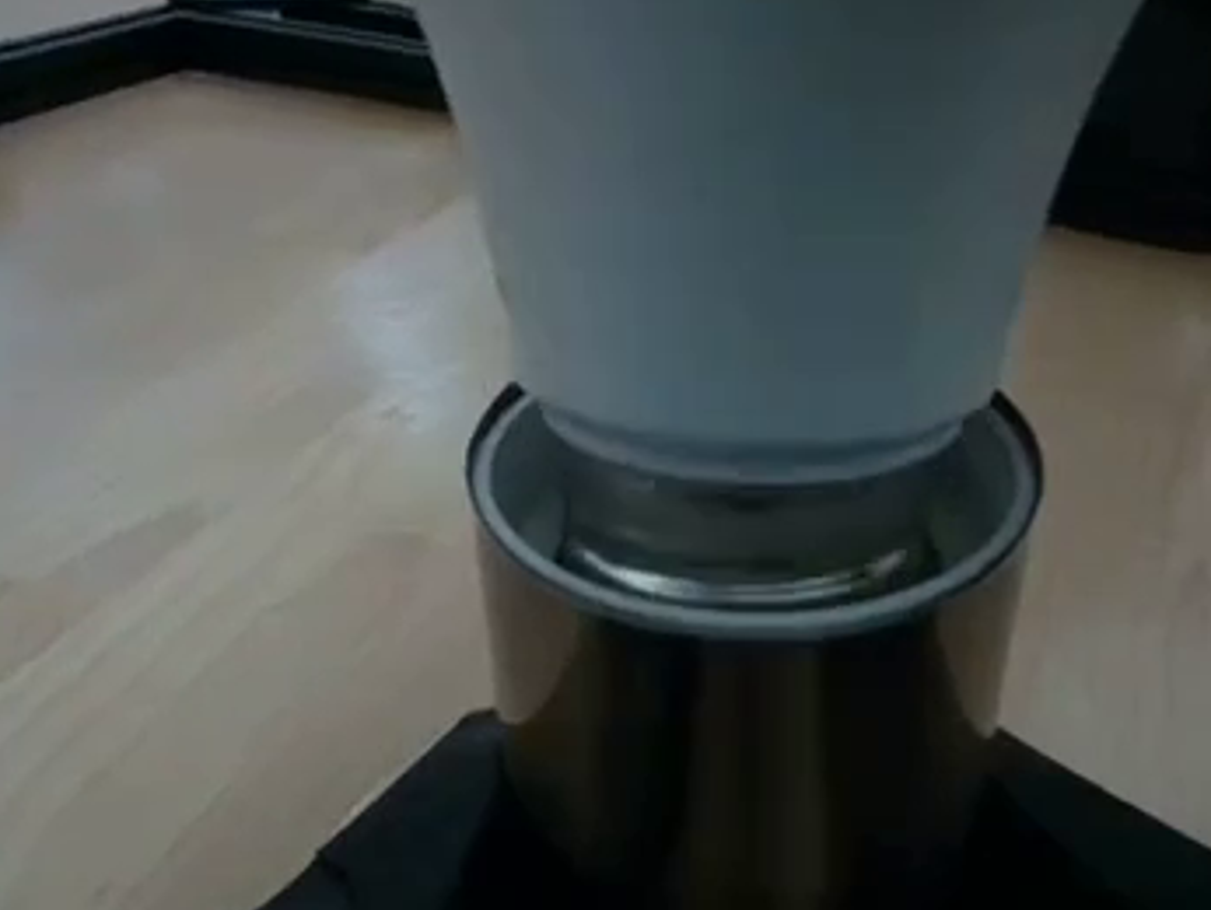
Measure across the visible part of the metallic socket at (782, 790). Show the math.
Actual size ≈ 3.5 cm
Opposite edges: (516, 790), (974, 790)
Size in the image = 974 - 516 = 458 px
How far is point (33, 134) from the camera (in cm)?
37.7
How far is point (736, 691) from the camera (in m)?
0.071
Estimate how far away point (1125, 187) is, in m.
0.349
